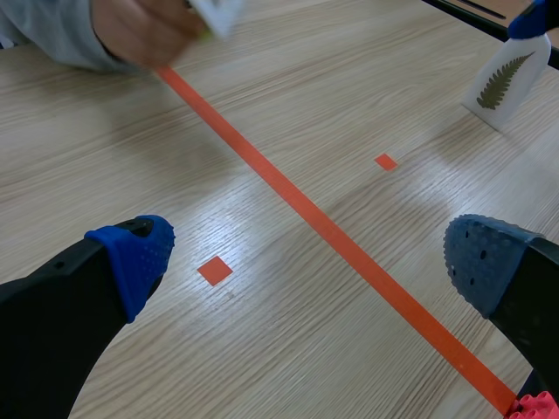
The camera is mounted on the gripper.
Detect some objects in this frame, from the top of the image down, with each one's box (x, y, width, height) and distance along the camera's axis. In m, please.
- orange tape strip: [157, 68, 358, 348], 0.251 m
- orange square sticker: [375, 154, 22, 17], 0.366 m
- orange square sticker: [197, 256, 35, 30], 0.267 m

